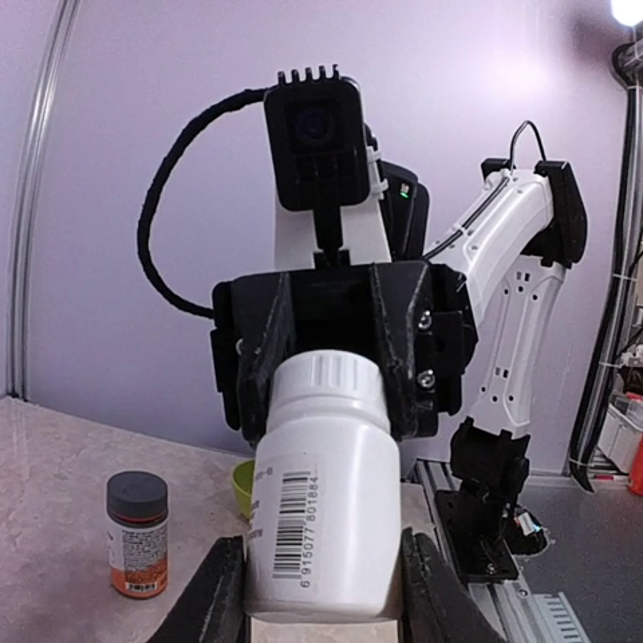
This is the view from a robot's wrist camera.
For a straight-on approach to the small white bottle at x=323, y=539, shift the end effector 0 centimetres right and 2 centimetres up.
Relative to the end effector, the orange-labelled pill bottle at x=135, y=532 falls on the left.
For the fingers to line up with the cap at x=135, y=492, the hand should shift 14 centimetres left.
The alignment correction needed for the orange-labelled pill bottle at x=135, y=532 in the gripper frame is 14 centimetres left and 21 centimetres down.
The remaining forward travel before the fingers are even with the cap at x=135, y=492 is 19 centimetres.
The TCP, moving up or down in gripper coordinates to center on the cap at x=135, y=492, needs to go 19 centimetres down.
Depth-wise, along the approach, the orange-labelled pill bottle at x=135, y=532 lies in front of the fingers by 16 centimetres.
